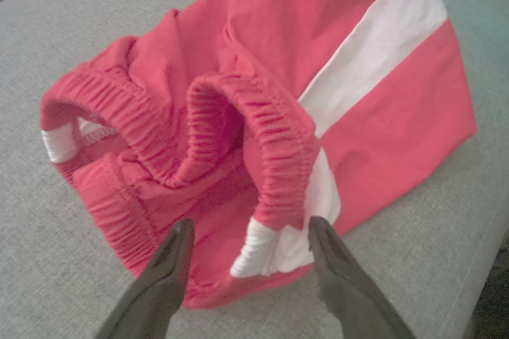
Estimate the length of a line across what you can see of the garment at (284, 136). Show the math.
True size ≈ 14.4 cm
Endpoints: (195, 3), (346, 230)
Apparent size = √((346 - 195)² + (230 - 3)²) = 273 px
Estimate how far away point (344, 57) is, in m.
0.154
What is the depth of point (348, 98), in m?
0.158
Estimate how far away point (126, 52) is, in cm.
12.1
